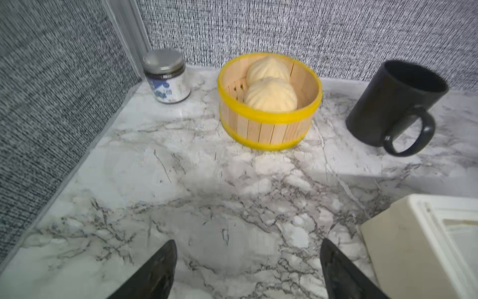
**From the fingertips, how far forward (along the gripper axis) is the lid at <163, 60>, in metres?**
0.238 metres ahead.

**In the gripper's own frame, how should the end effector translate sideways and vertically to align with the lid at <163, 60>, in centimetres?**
Move 12.9 centimetres to the left and 9.0 centimetres up.

